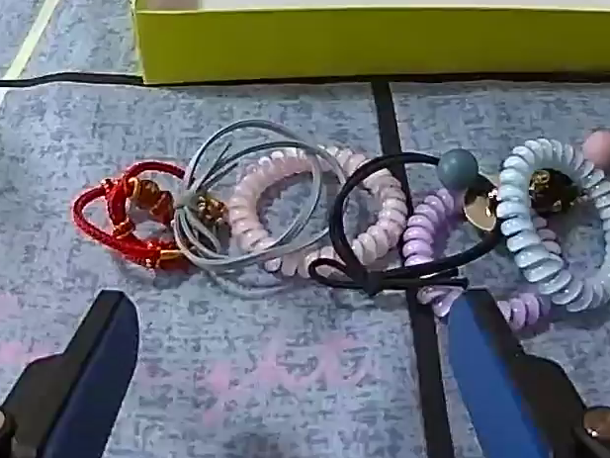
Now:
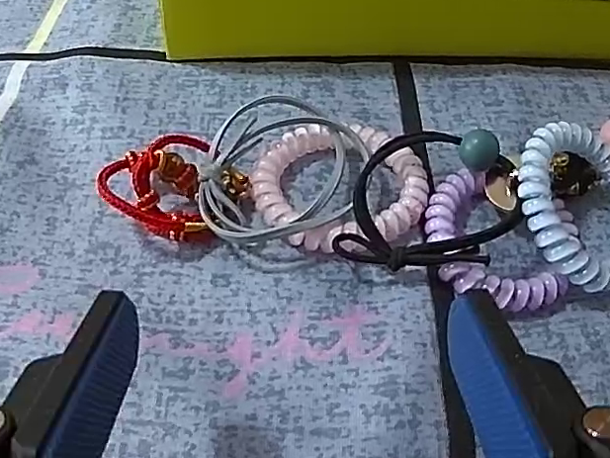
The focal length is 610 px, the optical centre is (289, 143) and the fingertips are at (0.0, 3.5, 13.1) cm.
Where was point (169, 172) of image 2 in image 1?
[145, 199]
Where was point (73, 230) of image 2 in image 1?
[52, 259]
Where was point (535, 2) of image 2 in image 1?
[516, 16]
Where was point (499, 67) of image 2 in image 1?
[480, 84]
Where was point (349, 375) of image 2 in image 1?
[327, 401]
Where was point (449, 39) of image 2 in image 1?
[429, 56]
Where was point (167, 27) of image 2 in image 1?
[144, 51]
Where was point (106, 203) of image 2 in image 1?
[82, 232]
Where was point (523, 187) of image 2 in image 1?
[502, 207]
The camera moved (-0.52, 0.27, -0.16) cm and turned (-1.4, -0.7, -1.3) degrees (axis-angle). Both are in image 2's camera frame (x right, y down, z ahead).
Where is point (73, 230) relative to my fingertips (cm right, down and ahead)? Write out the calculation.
In image 1: (52, 259)
Lens distortion: too large to triangulate
Depth by eye ~ 18.4 cm
Right of the camera ~ -6.9 cm
Down from the camera ~ 2.8 cm
From the fingertips = (right, down, depth) - fingertips = (-6.9, 2.8, 18.4) - (0.0, 3.5, 13.1) = (-6.9, -0.7, 5.3) cm
Would the fingertips close on that exact spot? no
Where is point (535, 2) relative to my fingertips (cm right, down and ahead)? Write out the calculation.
In image 1: (516, 16)
Lens distortion: too large to triangulate
Depth by eye ~ 21.9 cm
Right of the camera ~ 9.5 cm
Down from the camera ~ -5.5 cm
From the fingertips = (right, down, depth) - fingertips = (9.5, -5.5, 21.9) - (0.0, 3.5, 13.1) = (9.5, -9.0, 8.8) cm
Would the fingertips close on that exact spot? no
